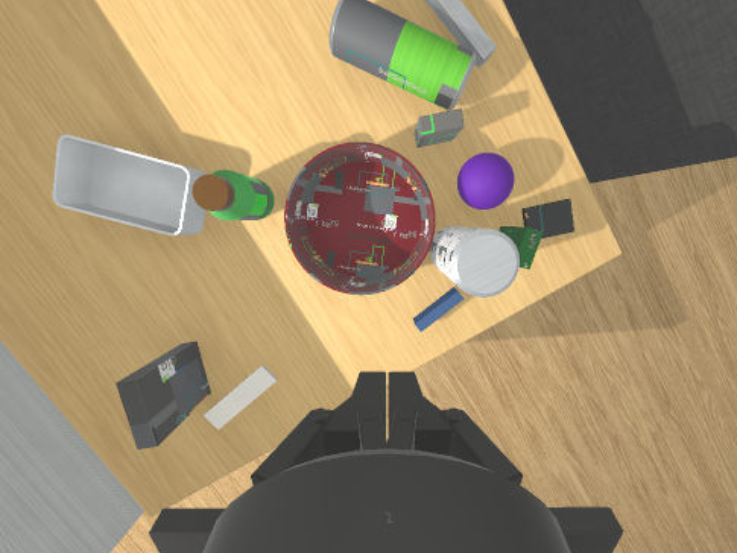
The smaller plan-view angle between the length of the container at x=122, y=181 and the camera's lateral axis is 14°.
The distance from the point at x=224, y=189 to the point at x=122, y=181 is 179 millimeters.
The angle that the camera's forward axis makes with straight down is 10°.
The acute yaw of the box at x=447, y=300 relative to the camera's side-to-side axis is 40°.
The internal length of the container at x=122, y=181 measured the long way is 123 millimeters.
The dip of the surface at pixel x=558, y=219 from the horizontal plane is 0°.
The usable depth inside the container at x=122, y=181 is 37 millimeters.
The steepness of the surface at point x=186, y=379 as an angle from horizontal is 90°.
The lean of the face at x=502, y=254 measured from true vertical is 90°.
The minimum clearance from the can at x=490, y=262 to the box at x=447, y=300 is 17 millimeters.
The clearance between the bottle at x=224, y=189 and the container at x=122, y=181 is 26 millimeters.
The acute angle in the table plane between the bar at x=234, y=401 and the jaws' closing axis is 41°.
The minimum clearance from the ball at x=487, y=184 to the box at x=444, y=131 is 27 millimeters.
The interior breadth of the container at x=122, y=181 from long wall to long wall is 66 millimeters.
